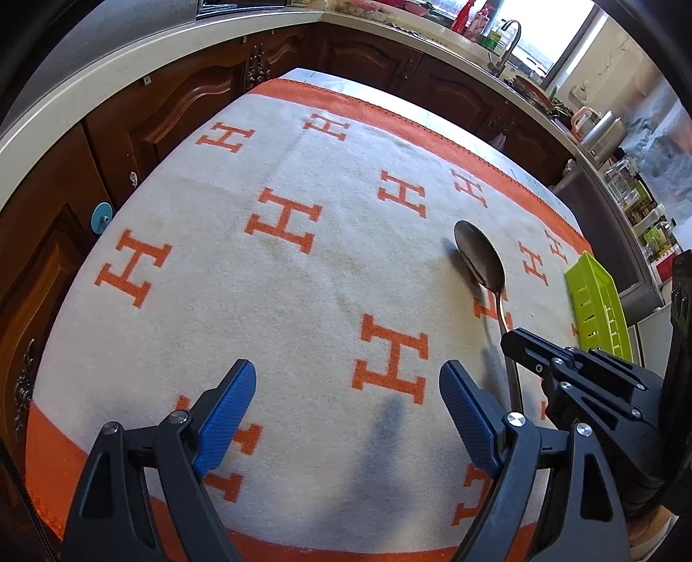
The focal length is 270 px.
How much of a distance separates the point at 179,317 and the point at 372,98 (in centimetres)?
39.8

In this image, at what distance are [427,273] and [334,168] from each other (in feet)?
0.392

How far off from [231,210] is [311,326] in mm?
98

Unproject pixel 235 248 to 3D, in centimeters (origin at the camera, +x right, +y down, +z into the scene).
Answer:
(-6.7, -2.8, 15.4)

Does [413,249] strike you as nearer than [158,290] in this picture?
No

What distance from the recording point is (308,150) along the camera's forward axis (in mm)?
217

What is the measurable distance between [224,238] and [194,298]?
0.044 meters

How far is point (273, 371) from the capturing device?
130mm

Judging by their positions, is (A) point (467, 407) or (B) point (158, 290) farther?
(B) point (158, 290)

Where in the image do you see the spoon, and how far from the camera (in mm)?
(480, 255), 195 mm

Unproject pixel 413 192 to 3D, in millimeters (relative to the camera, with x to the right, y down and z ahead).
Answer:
(65, -94, 230)

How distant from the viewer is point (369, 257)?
180 mm

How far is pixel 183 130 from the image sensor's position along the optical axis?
28.7 centimetres

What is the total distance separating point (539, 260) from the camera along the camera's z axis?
0.257m

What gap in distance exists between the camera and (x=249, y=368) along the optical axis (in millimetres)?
109

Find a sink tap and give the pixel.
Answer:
(507, 53)

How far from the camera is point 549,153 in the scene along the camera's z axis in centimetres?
71.3

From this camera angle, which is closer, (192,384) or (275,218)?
(192,384)

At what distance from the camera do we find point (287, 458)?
11.2 cm

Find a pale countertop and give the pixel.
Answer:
[130, 74]
